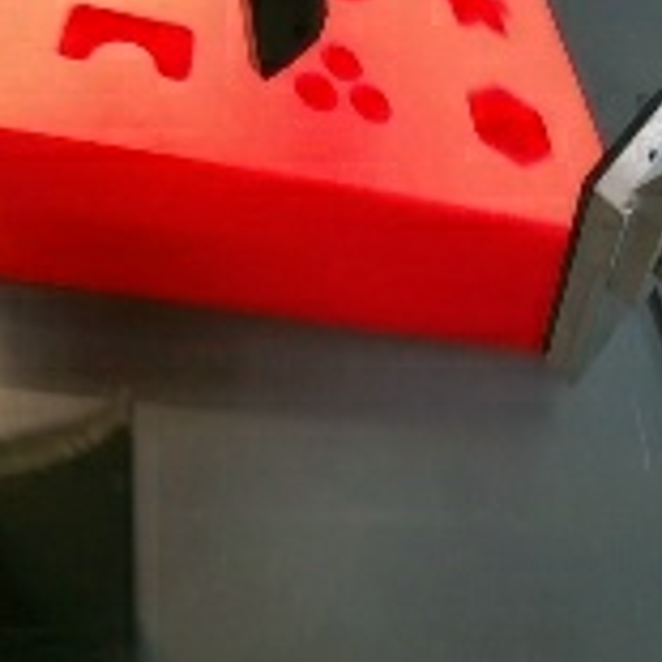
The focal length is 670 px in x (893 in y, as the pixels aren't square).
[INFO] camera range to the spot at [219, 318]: 24 cm.
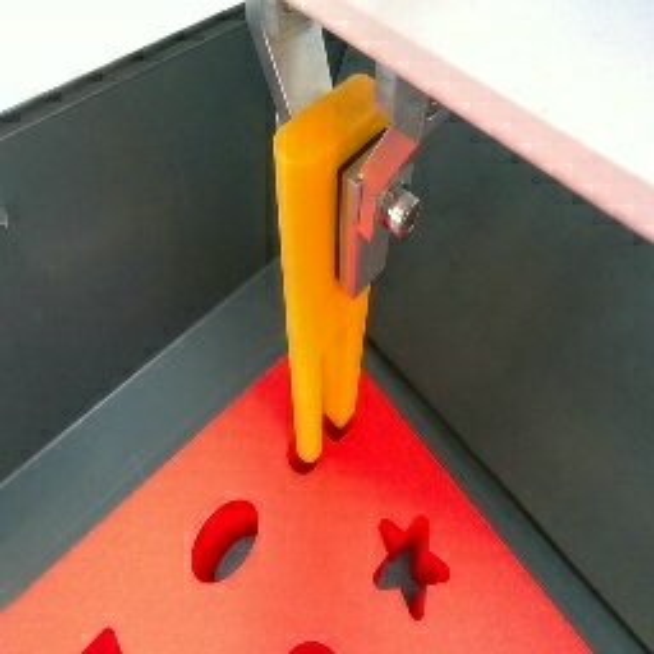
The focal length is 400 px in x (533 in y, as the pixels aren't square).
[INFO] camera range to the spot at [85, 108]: 23 cm.
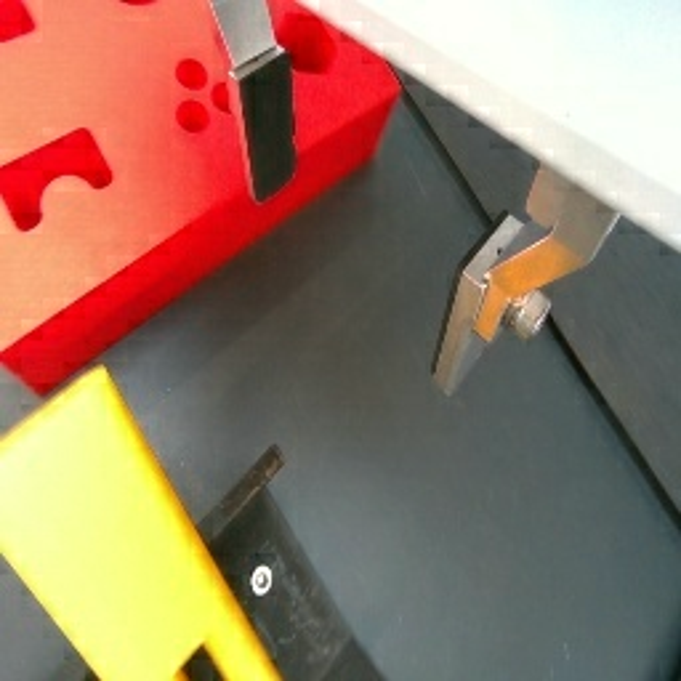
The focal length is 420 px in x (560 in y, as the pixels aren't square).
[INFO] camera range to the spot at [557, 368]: 29 cm.
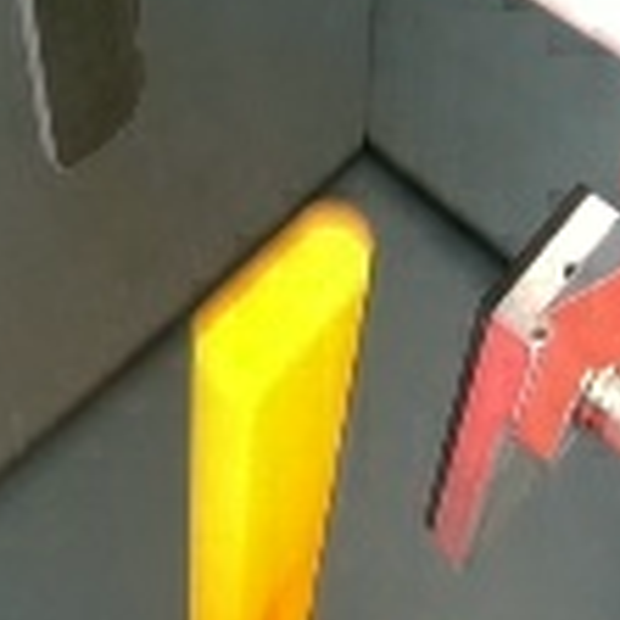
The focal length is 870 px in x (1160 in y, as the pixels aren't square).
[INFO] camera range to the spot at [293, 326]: 16 cm.
